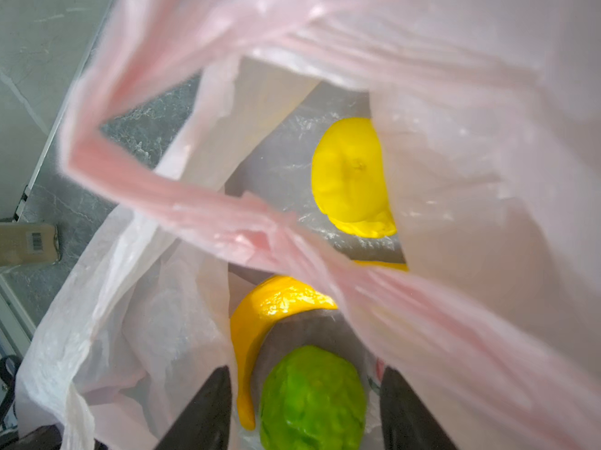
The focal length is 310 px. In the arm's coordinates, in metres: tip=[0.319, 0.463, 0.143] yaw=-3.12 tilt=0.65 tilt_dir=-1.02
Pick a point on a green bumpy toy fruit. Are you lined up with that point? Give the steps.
Green bumpy toy fruit: pixel (313, 411)
Going straight down, the gripper lands at: (370, 300)
Gap right in the image: about -0.026 m
Gap up in the image: about -0.051 m
Image right, in the arm's axes = (cos(yaw), sin(yaw)) = (cos(-3.12), sin(-3.12)) = (-1.000, -0.022)
Image up, in the arm's axes = (-sin(yaw), cos(yaw)) = (0.022, -1.000)
Move = gap right * image right + gap up * image up = -0.026 * (-1.000, -0.022) + (-0.051) * (0.022, -1.000) = (0.025, 0.052) m
Target = tip + move = (0.319, 0.463) + (0.025, 0.052) = (0.344, 0.515) m
Distance to move = sqrt(0.025^2 + 0.052^2) = 0.058 m
Lined up (within 0.02 m)? 0.058 >= 0.02, so no
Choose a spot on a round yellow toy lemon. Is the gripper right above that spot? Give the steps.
Round yellow toy lemon: pixel (349, 176)
Going straight down, the gripper lands at: (370, 300)
Gap right in the image: about -0.003 m
Gap up in the image: about 0.074 m
Image right, in the arm's axes = (cos(yaw), sin(yaw)) = (cos(-3.12), sin(-3.12)) = (-1.000, -0.022)
Image up, in the arm's axes = (-sin(yaw), cos(yaw)) = (0.022, -1.000)
Move = gap right * image right + gap up * image up = -0.003 * (-1.000, -0.022) + 0.074 * (0.022, -1.000) = (0.005, -0.074) m
Target = tip + move = (0.319, 0.463) + (0.005, -0.074) = (0.324, 0.389) m
Distance to move = sqrt(0.005^2 + (-0.074)^2) = 0.074 m
Lined up (within 0.02 m)? 0.074 >= 0.02, so no
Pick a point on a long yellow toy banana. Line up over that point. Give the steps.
Long yellow toy banana: pixel (262, 313)
Going straight down, the gripper lands at: (370, 300)
Gap right in the image: about -0.069 m
Gap up in the image: about -0.008 m
Image right, in the arm's axes = (cos(yaw), sin(yaw)) = (cos(-3.12), sin(-3.12)) = (-1.000, -0.022)
Image up, in the arm's axes = (-sin(yaw), cos(yaw)) = (0.022, -1.000)
Move = gap right * image right + gap up * image up = -0.069 * (-1.000, -0.022) + (-0.008) * (0.022, -1.000) = (0.069, 0.010) m
Target = tip + move = (0.319, 0.463) + (0.069, 0.010) = (0.388, 0.473) m
Distance to move = sqrt(0.069^2 + 0.010^2) = 0.070 m
Lined up before moving (within 0.02 m)? 0.070 >= 0.02, so no
